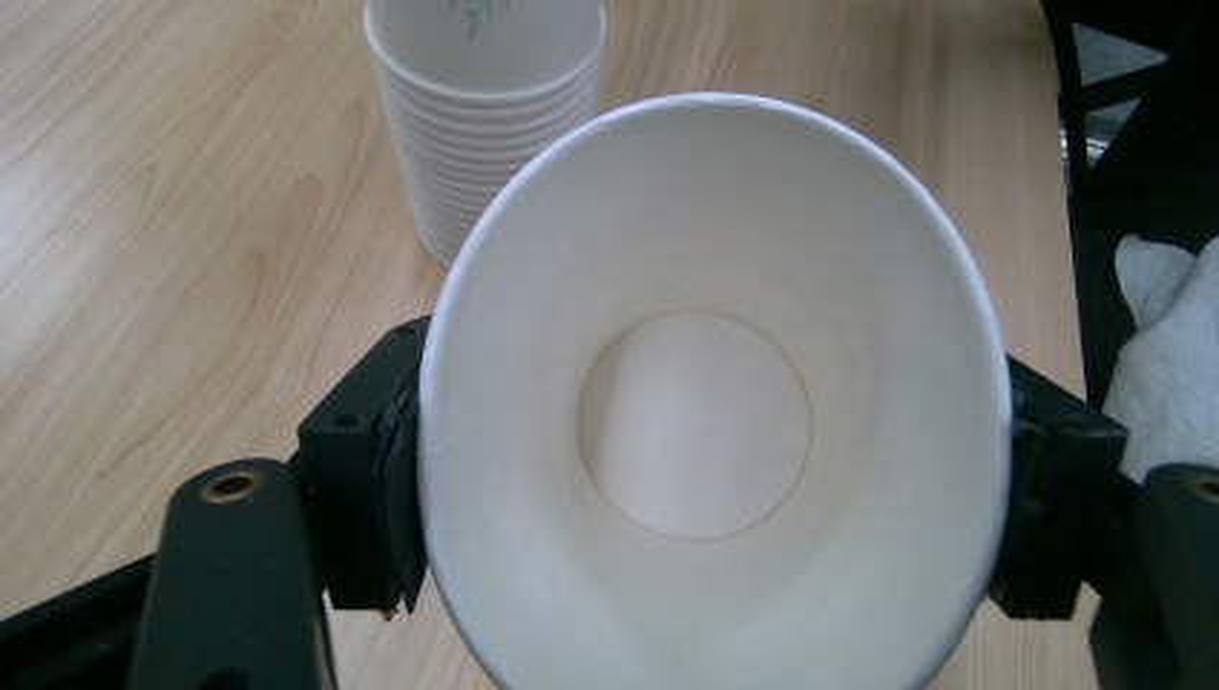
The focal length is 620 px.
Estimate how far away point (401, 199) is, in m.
0.273
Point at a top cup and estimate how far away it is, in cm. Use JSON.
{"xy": [475, 50], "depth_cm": 16.4}
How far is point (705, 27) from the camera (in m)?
0.351
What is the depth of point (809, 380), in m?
0.103
